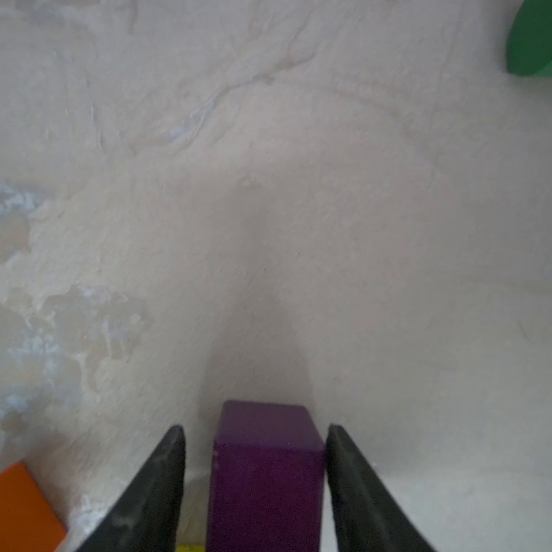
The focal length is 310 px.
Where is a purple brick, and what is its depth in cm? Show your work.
Location: (269, 457)
Edges: (211, 475), (323, 483)
Apparent size = √((323 − 211)² + (483 − 475)²) = 112 px
Actual size ≈ 2.8 cm
Distance = focal length × actual size ÷ apparent size = 310 × 2.8 ÷ 112 = 7.8 cm
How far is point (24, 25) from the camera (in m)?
0.12
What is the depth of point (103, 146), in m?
0.12
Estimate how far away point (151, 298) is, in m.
0.11
